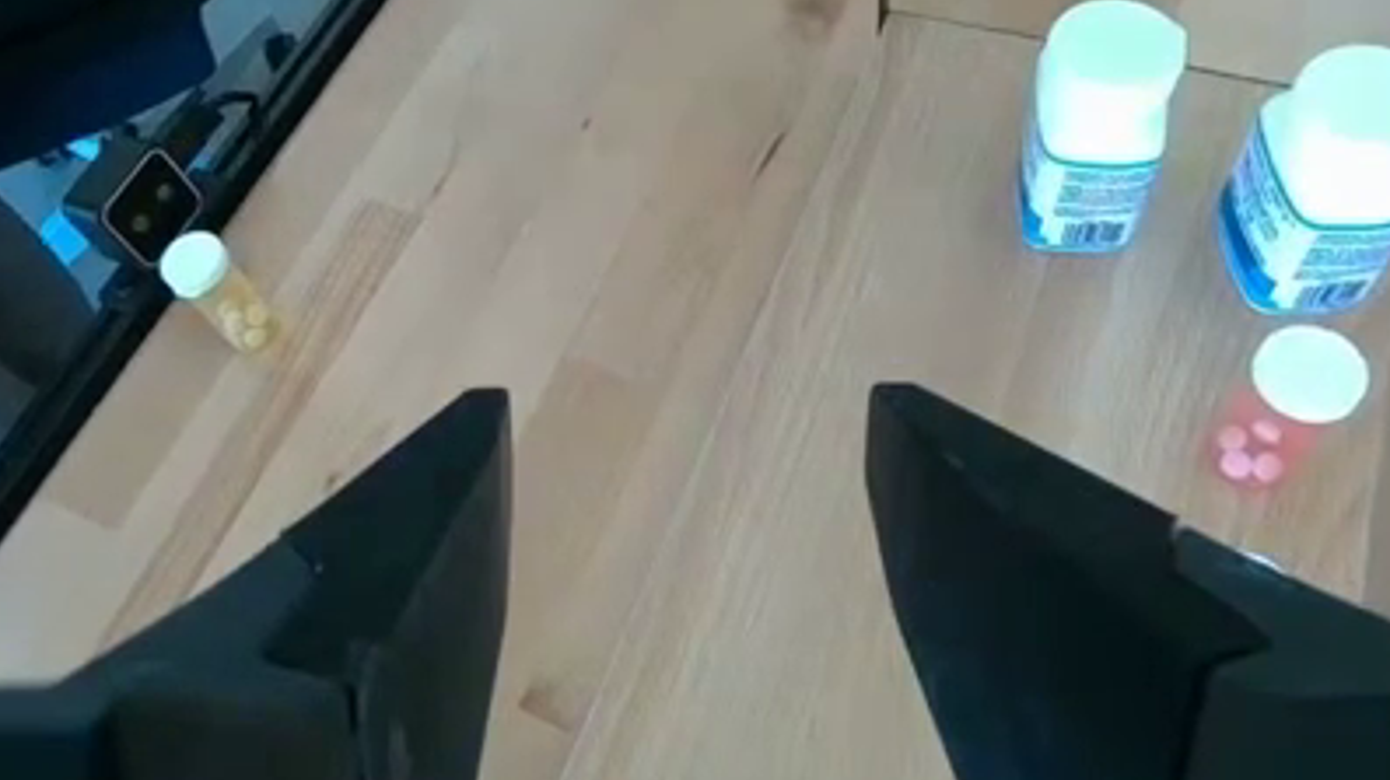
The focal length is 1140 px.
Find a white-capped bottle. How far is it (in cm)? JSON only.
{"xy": [1111, 61], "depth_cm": 34.1}
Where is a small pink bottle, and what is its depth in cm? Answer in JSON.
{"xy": [1307, 386], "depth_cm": 30.1}
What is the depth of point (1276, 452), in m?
0.350
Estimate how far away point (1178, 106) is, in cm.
42.8
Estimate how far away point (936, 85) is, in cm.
45.5
